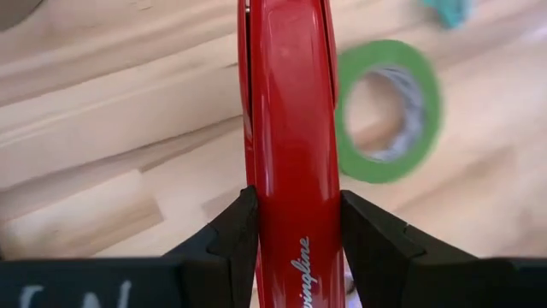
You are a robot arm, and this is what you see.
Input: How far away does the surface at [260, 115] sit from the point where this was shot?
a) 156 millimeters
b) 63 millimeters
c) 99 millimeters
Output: c
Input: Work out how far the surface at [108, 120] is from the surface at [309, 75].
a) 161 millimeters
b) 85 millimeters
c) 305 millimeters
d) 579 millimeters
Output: a
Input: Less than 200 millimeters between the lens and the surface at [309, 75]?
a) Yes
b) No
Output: a
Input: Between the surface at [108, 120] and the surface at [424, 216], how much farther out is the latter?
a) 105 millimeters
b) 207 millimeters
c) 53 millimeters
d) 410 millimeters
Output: a
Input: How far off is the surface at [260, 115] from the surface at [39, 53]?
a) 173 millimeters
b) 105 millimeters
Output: a
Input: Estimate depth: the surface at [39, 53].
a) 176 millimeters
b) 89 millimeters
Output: a
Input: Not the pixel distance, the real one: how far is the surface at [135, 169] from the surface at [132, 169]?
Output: 2 millimeters.
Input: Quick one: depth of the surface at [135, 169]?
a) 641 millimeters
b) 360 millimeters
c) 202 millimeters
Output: c
